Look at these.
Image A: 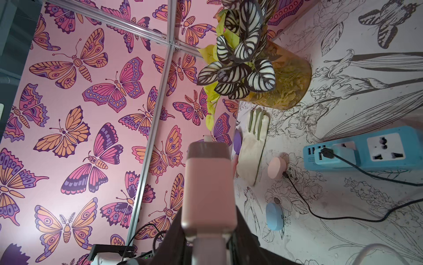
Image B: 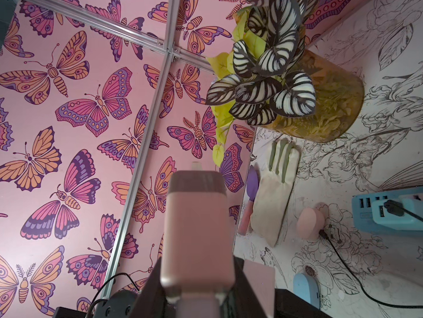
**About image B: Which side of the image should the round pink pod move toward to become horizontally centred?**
left

